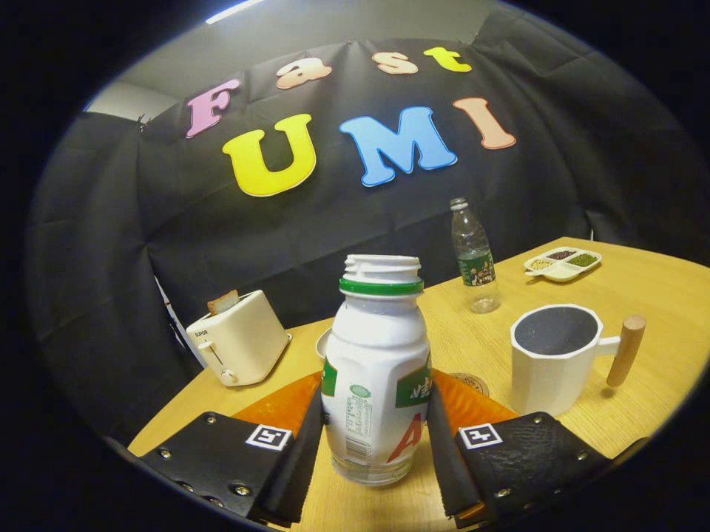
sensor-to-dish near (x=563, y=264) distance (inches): 14.3
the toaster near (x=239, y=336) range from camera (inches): 13.9
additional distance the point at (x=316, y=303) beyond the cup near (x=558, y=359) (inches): 25.9
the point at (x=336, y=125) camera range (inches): 27.5
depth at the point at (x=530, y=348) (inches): 5.6
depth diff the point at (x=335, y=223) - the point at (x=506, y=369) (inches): 21.2
